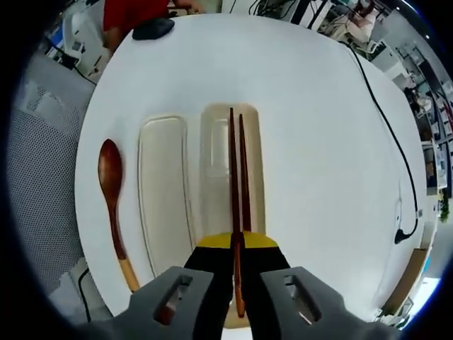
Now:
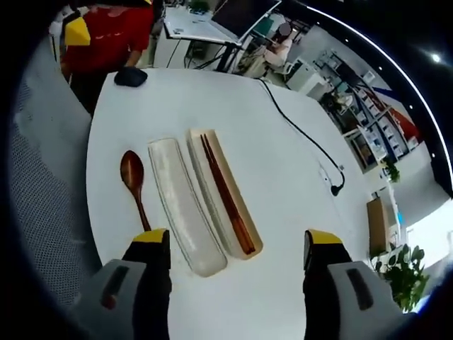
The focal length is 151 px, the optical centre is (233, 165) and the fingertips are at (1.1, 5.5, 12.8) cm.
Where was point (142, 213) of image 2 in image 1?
[114, 228]
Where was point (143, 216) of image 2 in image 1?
[116, 230]
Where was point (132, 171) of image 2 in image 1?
[110, 166]
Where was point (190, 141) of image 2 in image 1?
[207, 123]
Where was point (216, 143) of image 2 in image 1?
[256, 130]
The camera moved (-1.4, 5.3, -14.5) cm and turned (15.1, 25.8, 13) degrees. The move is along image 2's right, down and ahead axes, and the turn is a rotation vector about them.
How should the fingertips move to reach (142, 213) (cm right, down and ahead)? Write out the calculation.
Match in image 1: (114, 228)
Lens distortion: too large to triangulate
Estimated depth ≈ 17.7 cm
Right of the camera ≈ -12.8 cm
Down from the camera ≈ 6.8 cm
Offset = (right, down, depth) − fingertips = (-12.8, 6.8, 17.7) − (1.1, 5.5, 12.8) = (-13.9, 1.3, 4.9) cm
Would closing now pinch that exact spot? no
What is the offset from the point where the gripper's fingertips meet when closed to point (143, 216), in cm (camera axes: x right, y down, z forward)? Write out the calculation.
Match in image 1: (116, 230)
Lens distortion: too large to triangulate
Estimated depth ≈ 17.5 cm
Right of the camera ≈ -12.7 cm
Down from the camera ≈ 7.1 cm
Offset = (right, down, depth) − fingertips = (-12.7, 7.1, 17.5) − (1.1, 5.5, 12.8) = (-13.8, 1.6, 4.7) cm
Would closing now pinch that exact spot? no
